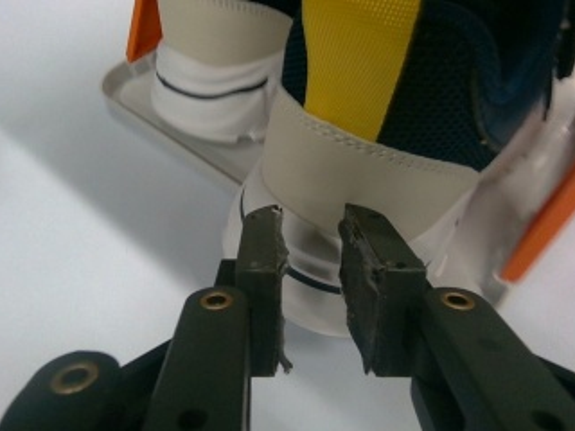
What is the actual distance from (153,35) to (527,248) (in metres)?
0.229

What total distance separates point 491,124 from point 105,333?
15.8 centimetres

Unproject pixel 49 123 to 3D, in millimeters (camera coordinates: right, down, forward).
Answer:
(-141, -55, 227)

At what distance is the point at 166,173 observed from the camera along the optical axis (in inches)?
7.94

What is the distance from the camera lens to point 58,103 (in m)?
0.237

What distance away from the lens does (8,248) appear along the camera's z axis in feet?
0.594

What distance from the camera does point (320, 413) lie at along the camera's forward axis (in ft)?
0.456

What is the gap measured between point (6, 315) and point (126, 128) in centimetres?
11.3

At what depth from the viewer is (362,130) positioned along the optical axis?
0.114 meters

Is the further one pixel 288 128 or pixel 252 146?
pixel 252 146

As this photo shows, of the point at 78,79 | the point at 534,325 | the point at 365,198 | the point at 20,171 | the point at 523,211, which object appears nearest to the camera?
the point at 365,198

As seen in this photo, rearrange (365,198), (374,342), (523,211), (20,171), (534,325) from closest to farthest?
(374,342) < (365,198) < (534,325) < (523,211) < (20,171)

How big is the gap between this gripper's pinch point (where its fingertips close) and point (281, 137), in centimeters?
3.8

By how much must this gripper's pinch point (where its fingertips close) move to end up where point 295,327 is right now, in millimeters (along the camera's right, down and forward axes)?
(-3, 38, 43)

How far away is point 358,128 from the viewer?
0.374 ft

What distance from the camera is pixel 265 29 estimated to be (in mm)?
170

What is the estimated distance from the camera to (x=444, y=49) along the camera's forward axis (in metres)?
0.097

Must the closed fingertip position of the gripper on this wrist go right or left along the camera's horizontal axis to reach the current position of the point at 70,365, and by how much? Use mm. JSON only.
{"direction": "left", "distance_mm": 38}

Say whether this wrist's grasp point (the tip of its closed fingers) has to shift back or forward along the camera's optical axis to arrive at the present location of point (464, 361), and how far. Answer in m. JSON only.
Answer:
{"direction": "back", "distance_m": 0.056}

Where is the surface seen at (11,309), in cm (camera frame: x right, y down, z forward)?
(-11.9, 4.1, 16.4)

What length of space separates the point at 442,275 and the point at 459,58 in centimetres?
9.3

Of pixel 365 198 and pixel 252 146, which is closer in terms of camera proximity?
pixel 365 198

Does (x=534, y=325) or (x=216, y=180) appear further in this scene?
(x=216, y=180)

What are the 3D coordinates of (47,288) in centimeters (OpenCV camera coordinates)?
(-10.6, 3.2, 16.9)

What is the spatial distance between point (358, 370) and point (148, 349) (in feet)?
0.270

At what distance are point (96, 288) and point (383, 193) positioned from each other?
13.2 centimetres

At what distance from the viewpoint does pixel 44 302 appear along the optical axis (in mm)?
165
